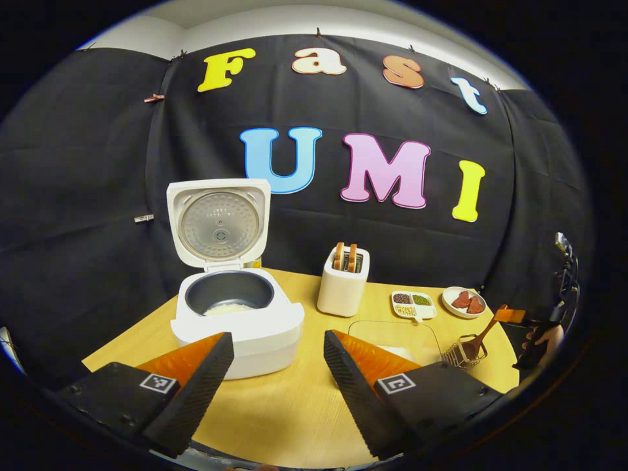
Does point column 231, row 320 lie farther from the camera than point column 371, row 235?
No
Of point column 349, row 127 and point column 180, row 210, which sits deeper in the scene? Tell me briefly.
Point column 349, row 127, I'd say.
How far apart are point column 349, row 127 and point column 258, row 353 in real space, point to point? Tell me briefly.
My estimate is 82.9 centimetres.
